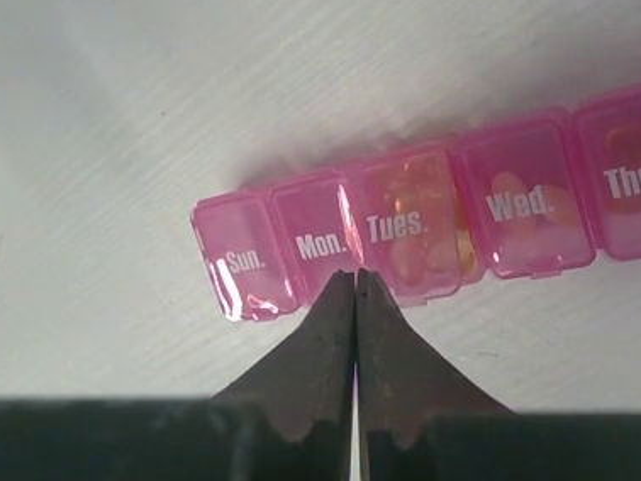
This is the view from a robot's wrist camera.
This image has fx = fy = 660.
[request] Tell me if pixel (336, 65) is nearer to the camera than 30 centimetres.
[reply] Yes.
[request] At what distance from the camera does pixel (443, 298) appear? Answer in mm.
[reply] 209 millimetres from the camera.
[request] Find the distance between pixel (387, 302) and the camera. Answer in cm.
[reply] It's roughly 11.9 centimetres from the lens.
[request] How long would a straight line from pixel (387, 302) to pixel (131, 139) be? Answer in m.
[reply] My estimate is 0.147 metres.
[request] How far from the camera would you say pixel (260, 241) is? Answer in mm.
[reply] 193 millimetres from the camera.
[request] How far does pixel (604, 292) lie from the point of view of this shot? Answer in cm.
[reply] Approximately 18.7 centimetres.
